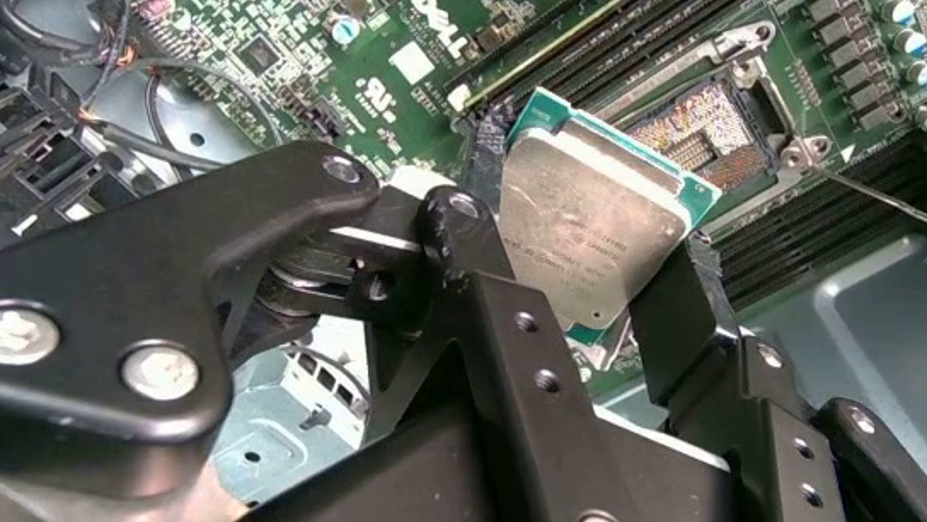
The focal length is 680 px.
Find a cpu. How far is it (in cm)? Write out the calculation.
Position in the image: (590, 215)
Opposite edges: (503, 183), (657, 272)
Apparent span = √((657 - 503)² + (272 - 183)²) = 178 px
Physical span ≈ 3.9 cm
Distance = focal length · physical span / apparent span = 680 · 3.9 / 178 = 14.9 cm
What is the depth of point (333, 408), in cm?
24.6
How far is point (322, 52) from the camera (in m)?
0.255
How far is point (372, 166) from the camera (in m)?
0.279
